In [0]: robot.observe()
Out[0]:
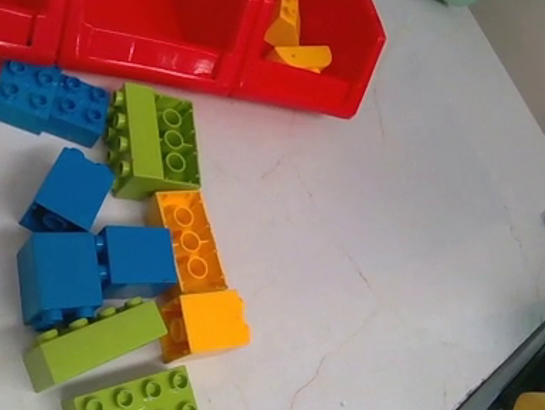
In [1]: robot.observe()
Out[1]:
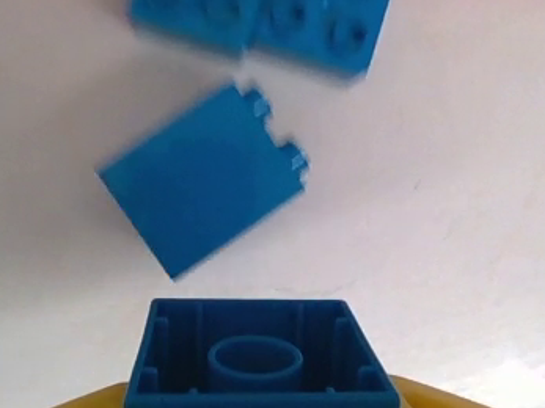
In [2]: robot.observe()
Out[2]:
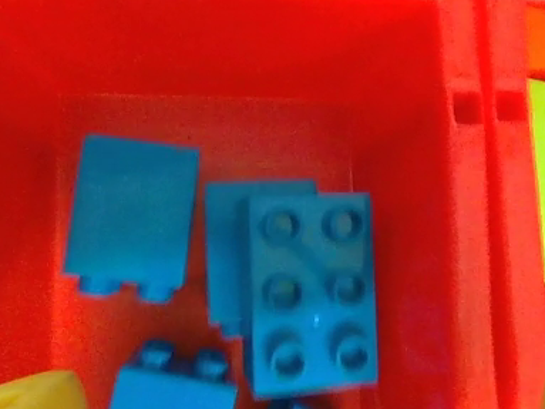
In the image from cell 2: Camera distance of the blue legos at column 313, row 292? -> Approximately 13.8 centimeters.
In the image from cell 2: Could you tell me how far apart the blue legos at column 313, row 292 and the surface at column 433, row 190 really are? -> Approximately 3.8 centimeters.
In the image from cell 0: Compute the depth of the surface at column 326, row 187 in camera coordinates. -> Approximately 45.1 centimeters.
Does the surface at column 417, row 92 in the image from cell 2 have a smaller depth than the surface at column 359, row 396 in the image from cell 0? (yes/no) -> Yes.
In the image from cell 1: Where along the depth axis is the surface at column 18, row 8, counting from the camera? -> Approximately 16.6 centimeters.
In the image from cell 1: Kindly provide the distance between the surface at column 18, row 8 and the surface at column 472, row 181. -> Approximately 13.8 centimeters.
